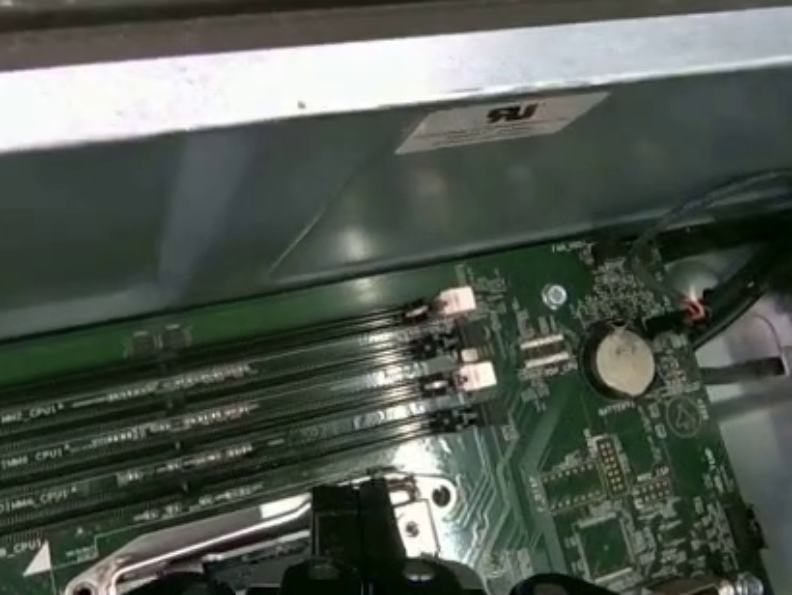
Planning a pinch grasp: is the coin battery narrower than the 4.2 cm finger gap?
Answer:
Yes
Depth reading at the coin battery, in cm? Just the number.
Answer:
23
